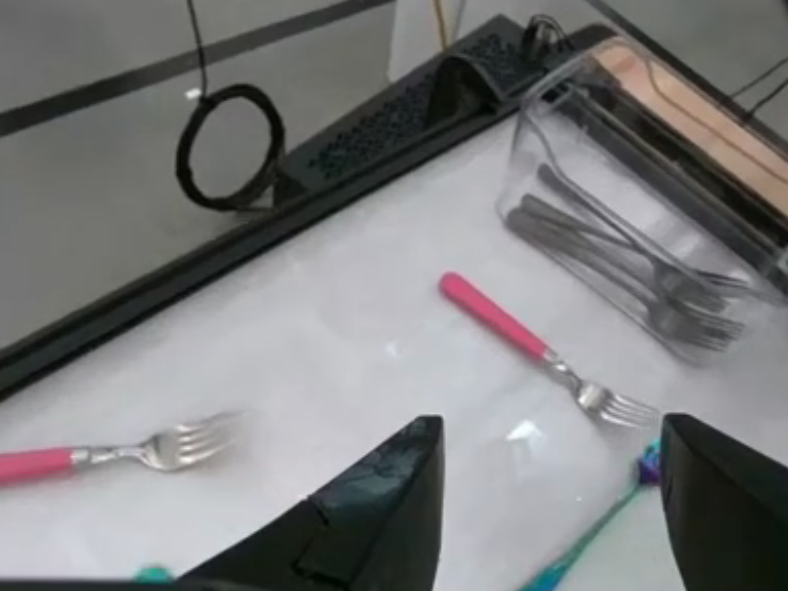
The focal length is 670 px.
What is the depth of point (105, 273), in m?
1.389
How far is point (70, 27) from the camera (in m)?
1.748
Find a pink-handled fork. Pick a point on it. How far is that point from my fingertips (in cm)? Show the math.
Where the fingertips would meet: at (545, 453), depth ≈ 11.0 cm
Pink-handled fork: at (604, 403), depth ≈ 48.8 cm
Forward = object depth - fingertip depth = 48.8 - 11.0 = 37.8 cm
Right of the fingertips ≈ 7.8 cm
Down from the fingertips ≈ 3.0 cm
Straight-line distance = √(forward² + right² + down²) = √(37.8² + 7.8² + 3.0²) = 38.7 cm
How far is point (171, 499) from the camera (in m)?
0.381
